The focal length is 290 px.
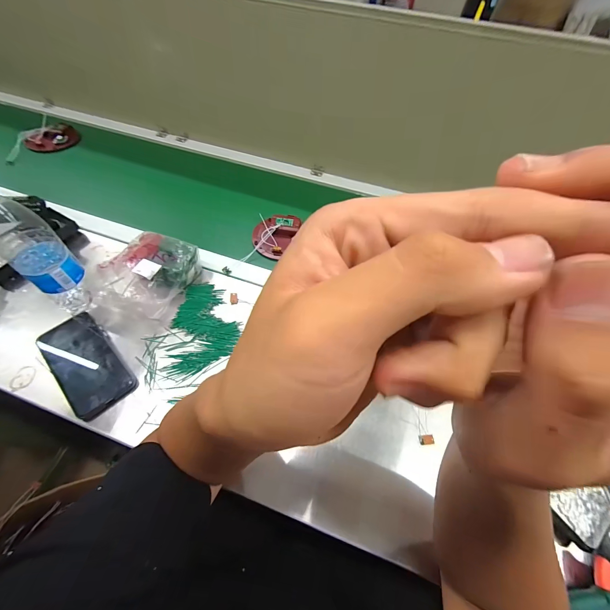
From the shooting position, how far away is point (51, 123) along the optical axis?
0.75 m

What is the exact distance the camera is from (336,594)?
1.227 ft

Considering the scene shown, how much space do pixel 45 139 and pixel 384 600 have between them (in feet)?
3.78

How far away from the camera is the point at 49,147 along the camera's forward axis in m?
0.73

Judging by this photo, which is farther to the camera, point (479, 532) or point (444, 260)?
point (479, 532)

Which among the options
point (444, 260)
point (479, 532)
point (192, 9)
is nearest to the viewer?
point (444, 260)

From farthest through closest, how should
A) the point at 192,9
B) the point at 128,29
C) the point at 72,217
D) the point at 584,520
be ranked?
the point at 192,9, the point at 128,29, the point at 72,217, the point at 584,520

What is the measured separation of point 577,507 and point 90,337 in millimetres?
690

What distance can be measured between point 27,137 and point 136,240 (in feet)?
1.73

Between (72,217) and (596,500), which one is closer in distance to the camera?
(596,500)

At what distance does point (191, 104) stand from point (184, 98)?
24 mm

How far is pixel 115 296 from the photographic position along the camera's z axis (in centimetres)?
47.5

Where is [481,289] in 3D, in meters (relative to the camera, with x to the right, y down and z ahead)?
(0.041, -0.004, 0.066)

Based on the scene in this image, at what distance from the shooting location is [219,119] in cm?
98.0

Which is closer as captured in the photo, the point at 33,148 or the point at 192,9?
the point at 33,148

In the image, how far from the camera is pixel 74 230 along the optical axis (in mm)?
580

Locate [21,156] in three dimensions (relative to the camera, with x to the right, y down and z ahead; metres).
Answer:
(-0.690, -0.361, 0.698)

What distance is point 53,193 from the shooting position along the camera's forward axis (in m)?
0.78

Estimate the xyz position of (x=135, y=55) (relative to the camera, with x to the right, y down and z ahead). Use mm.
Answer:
(-440, -647, 744)

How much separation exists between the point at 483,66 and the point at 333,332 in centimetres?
71.4

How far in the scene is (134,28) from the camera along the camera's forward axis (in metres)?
0.71

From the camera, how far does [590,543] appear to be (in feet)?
1.06

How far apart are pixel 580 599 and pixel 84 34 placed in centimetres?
131.1
